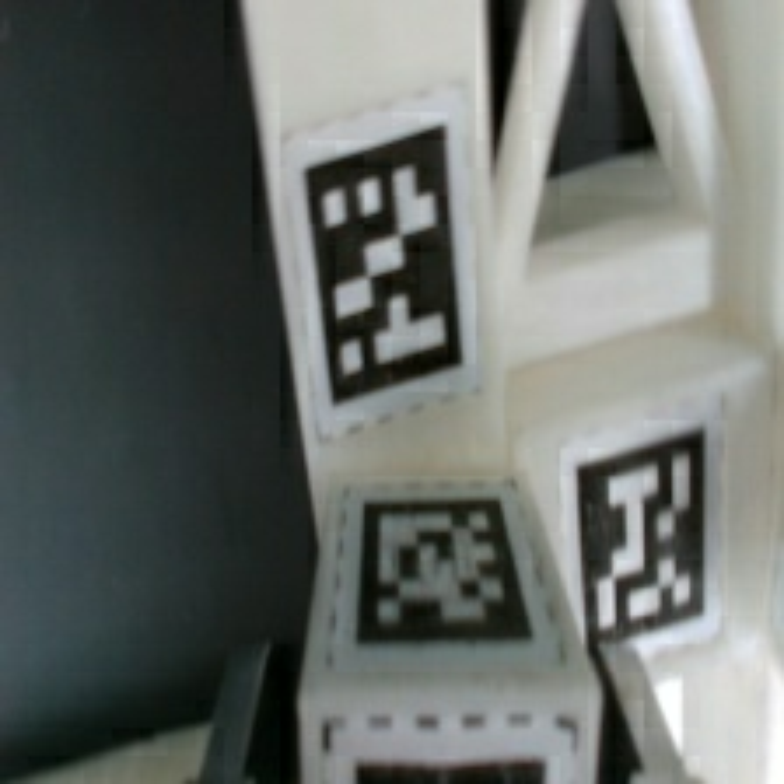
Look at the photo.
the square black-and-white marker tag at x=379, y=201 - width ... 0.025 m
